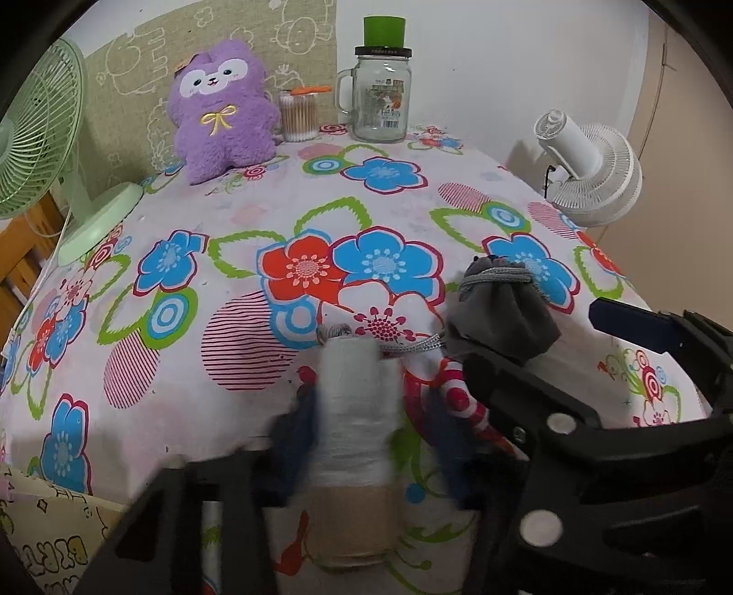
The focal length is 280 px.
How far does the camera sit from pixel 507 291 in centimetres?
12.5

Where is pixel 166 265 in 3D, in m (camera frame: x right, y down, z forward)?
(-0.165, -0.044, 0.183)

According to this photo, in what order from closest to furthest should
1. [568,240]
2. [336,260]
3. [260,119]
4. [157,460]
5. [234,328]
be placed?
[157,460] < [234,328] < [336,260] < [568,240] < [260,119]

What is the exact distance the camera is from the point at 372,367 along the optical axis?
0.116 meters

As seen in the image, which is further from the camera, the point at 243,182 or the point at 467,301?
the point at 243,182

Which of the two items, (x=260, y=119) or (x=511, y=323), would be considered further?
(x=260, y=119)

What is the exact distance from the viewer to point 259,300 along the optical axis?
0.161 meters

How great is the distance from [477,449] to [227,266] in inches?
7.37

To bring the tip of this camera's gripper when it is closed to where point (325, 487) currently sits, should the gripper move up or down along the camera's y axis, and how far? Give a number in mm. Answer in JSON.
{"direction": "down", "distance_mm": 29}

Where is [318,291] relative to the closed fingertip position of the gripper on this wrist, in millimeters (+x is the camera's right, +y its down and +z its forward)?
(-30, -52, 36)

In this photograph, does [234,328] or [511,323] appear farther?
[234,328]

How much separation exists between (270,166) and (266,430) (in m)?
0.293

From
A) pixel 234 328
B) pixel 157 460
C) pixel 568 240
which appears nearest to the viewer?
pixel 157 460

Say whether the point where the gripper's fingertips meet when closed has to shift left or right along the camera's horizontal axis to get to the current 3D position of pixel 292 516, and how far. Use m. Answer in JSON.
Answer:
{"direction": "left", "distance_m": 0.032}

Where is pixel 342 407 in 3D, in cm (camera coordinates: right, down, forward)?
(-1.0, 3.4, 10.6)

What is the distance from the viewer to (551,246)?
20.6 centimetres

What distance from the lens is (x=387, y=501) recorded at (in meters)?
0.091

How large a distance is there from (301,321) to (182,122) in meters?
0.320

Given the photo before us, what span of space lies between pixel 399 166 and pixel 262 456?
0.988ft

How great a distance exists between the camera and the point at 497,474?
0.061 m

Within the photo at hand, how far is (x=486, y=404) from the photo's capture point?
88 millimetres

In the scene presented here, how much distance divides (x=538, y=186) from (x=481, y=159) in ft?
1.795

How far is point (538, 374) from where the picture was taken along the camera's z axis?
0.134 meters

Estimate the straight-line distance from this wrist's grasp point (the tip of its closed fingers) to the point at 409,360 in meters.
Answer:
0.027

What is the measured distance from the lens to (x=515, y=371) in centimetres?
7.7

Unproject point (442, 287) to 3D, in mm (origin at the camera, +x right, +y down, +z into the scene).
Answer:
(45, -20, 170)

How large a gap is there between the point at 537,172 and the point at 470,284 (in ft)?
2.553
